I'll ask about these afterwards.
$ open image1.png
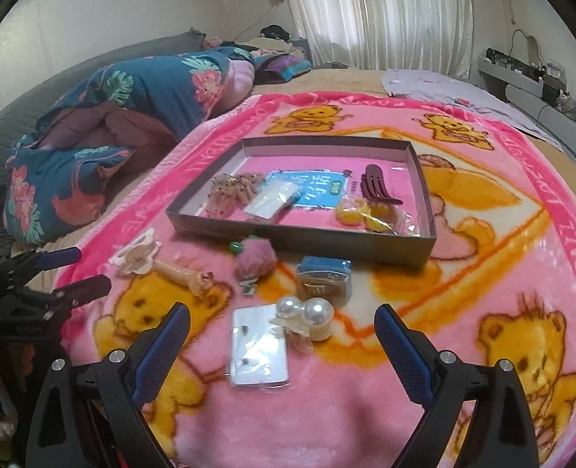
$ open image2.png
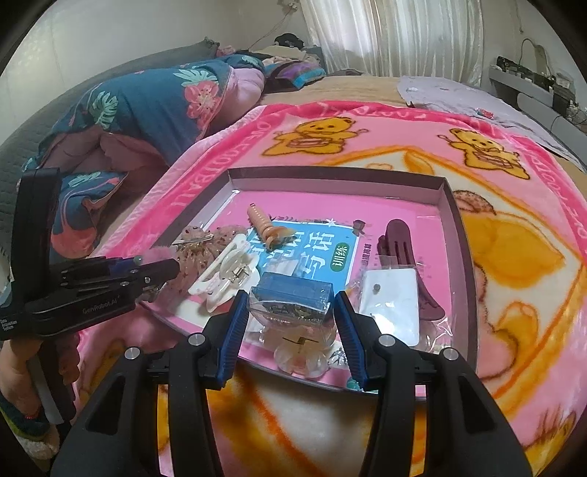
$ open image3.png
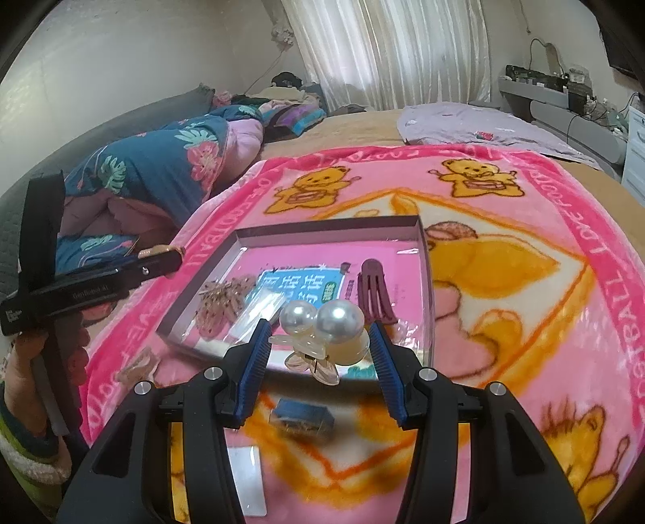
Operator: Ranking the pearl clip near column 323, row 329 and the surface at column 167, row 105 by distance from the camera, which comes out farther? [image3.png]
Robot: the surface at column 167, row 105
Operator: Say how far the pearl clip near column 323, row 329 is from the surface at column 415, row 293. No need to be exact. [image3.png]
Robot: approx. 18 cm
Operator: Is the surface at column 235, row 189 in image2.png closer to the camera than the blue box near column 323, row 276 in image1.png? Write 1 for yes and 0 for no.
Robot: 0
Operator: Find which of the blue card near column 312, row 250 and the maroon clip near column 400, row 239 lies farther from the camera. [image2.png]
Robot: the blue card
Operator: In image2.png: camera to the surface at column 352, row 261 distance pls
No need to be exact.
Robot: approx. 20 cm
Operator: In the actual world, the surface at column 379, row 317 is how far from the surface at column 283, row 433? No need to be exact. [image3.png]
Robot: approx. 14 cm
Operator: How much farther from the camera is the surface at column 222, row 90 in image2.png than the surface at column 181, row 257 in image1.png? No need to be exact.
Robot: 22 cm
